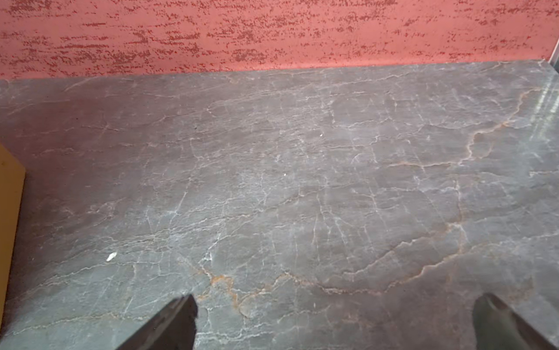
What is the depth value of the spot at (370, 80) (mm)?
It's 368 mm away.
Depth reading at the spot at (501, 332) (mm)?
It's roughly 74 mm from the lens.
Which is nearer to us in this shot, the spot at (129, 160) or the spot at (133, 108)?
The spot at (129, 160) is nearer.
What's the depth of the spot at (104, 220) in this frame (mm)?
293 mm, roughly.
